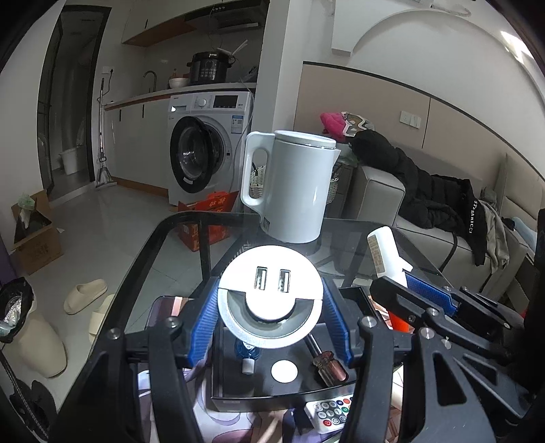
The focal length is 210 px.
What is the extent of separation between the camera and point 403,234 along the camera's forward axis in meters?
0.55

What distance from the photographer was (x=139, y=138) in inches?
56.15

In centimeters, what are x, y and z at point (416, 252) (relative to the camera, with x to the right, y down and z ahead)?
(39.4, 7.0, 46.9)

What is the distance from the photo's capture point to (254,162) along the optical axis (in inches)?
42.41

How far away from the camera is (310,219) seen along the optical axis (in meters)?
0.44

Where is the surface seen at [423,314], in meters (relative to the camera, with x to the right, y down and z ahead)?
(0.080, 0.046, 0.081)

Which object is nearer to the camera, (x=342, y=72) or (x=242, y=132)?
(x=242, y=132)

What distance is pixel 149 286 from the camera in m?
0.31

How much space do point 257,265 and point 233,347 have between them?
6.45 inches

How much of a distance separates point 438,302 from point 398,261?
0.04m

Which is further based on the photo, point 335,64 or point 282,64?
point 335,64

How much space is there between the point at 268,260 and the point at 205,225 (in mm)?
389

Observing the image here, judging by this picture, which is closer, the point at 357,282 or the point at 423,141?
the point at 357,282

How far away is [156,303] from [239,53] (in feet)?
6.21

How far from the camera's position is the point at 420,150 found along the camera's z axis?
121.8 cm

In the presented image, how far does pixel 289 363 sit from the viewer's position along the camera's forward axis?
0.20 metres

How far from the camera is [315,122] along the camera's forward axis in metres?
1.42

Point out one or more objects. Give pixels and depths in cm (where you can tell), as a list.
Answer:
- glass table (164, 245)
- screwdriver (327, 361): 18.7 cm
- small blue bottle (247, 353): 20.0 cm
- white kettle (293, 187): 39.9 cm
- black tray (238, 395)
- white disc (284, 370): 19.4 cm
